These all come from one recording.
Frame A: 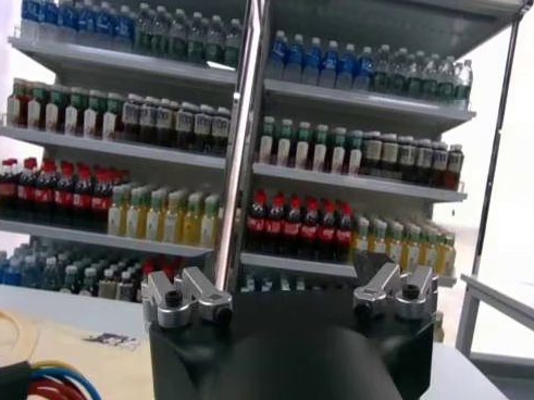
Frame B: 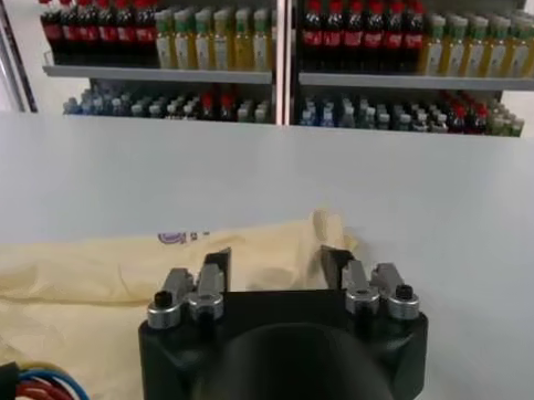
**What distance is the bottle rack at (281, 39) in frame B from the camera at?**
121 cm

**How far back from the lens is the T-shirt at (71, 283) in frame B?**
29 cm

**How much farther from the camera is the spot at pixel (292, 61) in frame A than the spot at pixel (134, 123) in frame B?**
85 cm

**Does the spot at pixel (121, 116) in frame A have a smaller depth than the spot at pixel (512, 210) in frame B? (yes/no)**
no

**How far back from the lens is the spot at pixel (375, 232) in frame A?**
143 cm

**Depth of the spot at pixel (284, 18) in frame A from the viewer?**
158 cm

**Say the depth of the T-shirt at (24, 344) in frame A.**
44 cm

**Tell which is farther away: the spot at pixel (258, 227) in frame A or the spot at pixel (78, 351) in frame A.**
the spot at pixel (258, 227) in frame A

